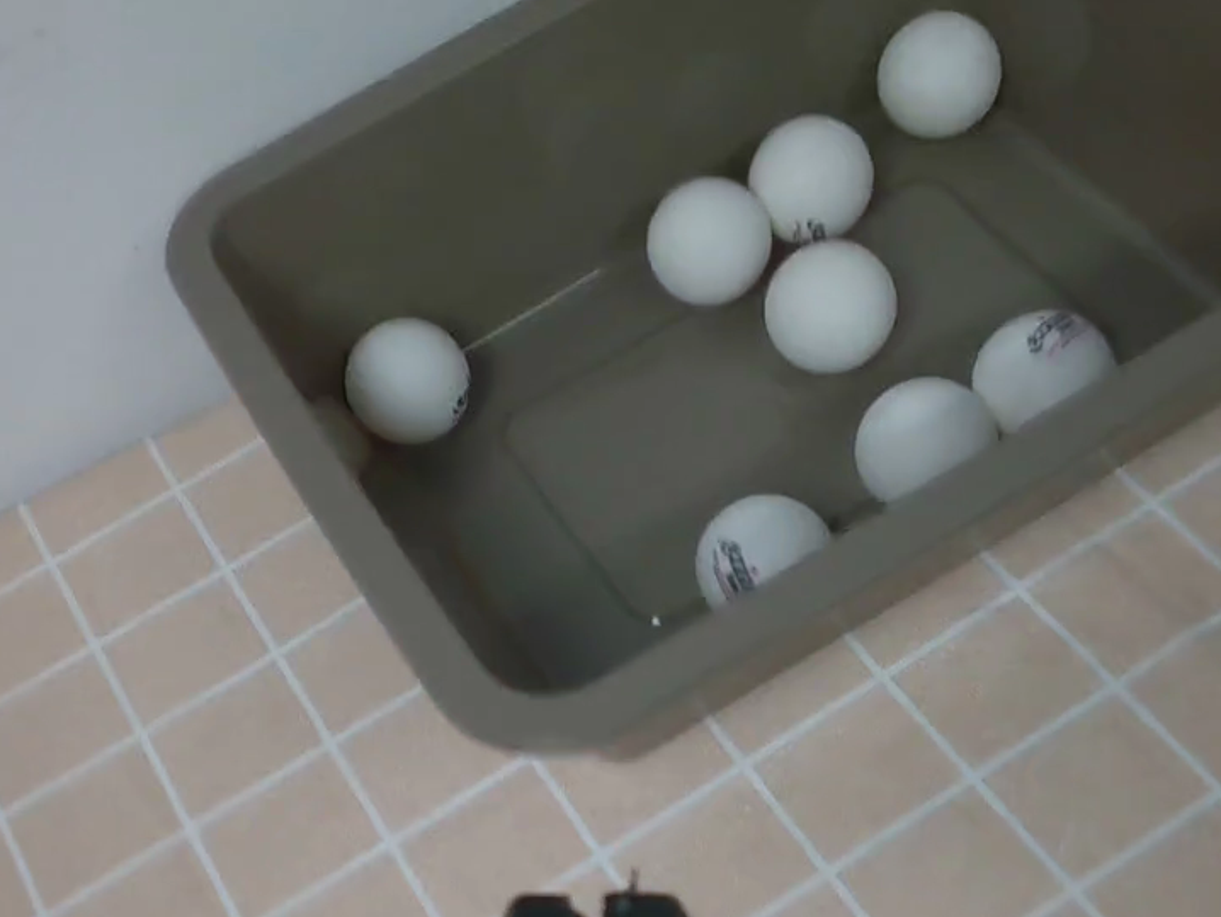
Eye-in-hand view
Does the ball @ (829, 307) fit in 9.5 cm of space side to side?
yep
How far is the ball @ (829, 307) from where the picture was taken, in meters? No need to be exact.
0.46 m
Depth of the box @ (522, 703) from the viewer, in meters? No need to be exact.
0.34 m
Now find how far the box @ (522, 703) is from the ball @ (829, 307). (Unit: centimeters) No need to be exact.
19 cm
